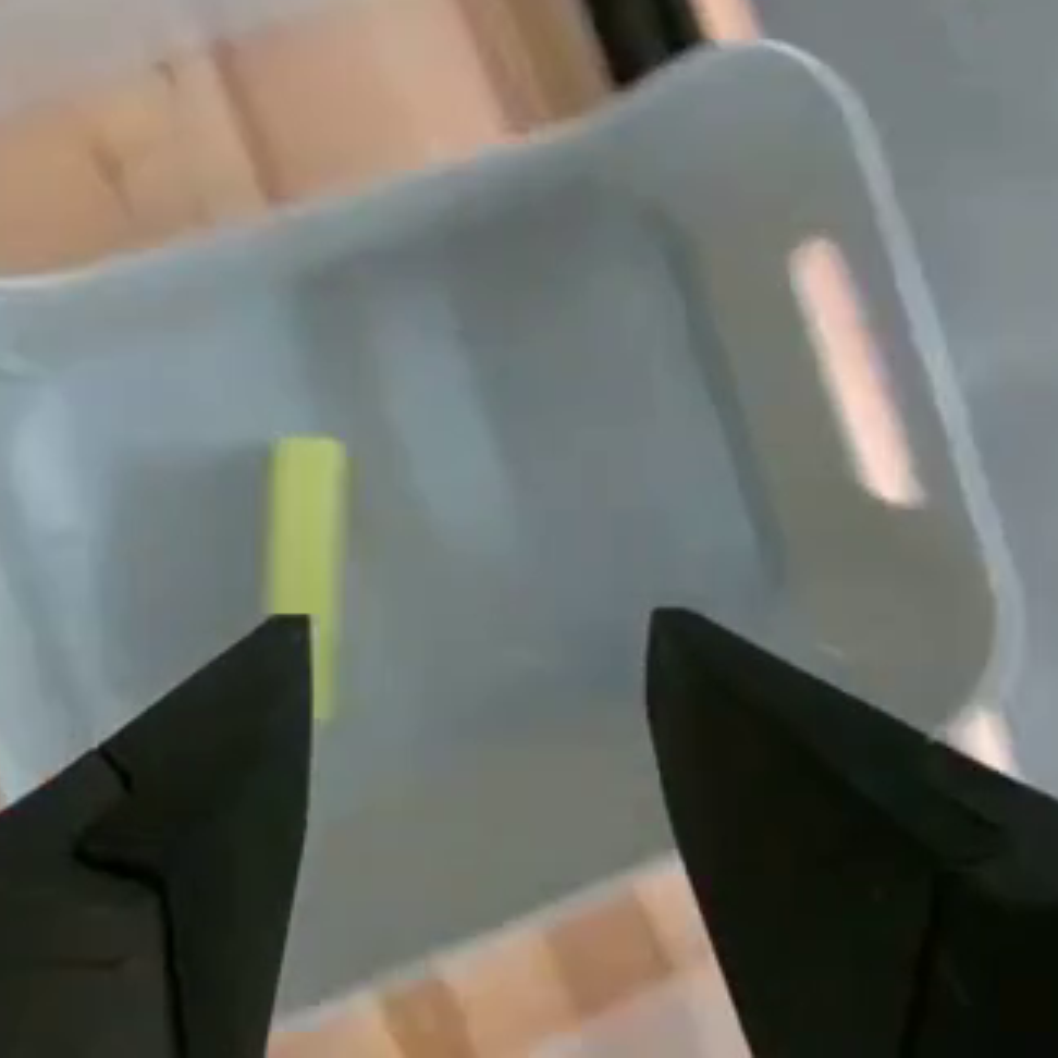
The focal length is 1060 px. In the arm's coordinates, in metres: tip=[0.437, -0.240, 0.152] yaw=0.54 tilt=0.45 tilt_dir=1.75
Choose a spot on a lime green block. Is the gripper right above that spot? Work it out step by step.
Lime green block: at (305, 563)
Spot straight below the gripper: (340, 592)
Offset right in the image ≈ -0.008 m
Offset up in the image ≈ 0.007 m
Image right, in the arm's axes = (cos(yaw), sin(yaw)) = (cos(0.54), sin(0.54)) = (0.858, 0.514)
Image up, in the arm's axes = (-sin(yaw), cos(yaw)) = (-0.514, 0.858)
Move = offset right × image right + offset up × image up = -0.008 × (0.858, 0.514) + 0.007 × (-0.514, 0.858) = (-0.010, 0.002) m
Goal = tip + move = (0.437, -0.240) + (-0.010, 0.002) = (0.427, -0.238) m
Length of the move = √((-0.010)² + 0.002²) = 0.010 m
Lined up (within 0.02 m)? 0.010 < 0.02, so yes
